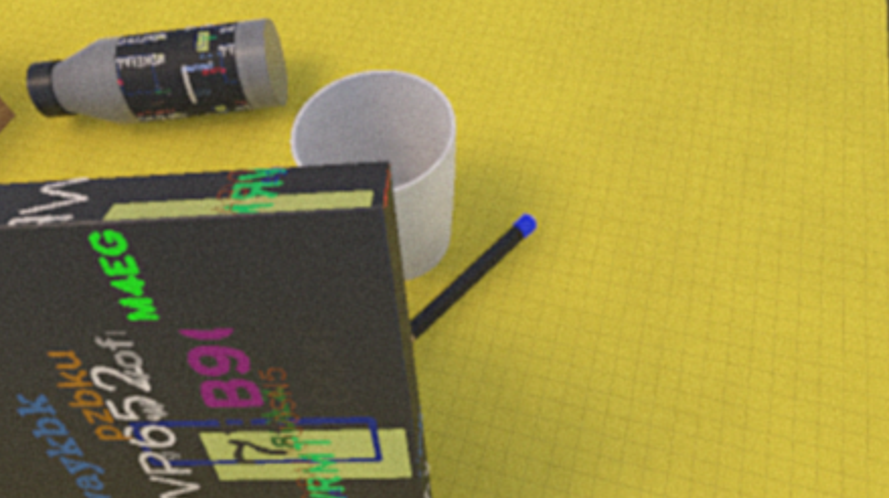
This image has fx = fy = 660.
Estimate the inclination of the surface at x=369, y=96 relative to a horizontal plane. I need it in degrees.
87 degrees
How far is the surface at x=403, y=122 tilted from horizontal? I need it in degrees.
86 degrees
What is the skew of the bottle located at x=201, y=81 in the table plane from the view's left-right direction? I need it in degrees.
4 degrees
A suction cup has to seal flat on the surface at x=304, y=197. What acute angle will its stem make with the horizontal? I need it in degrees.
68 degrees
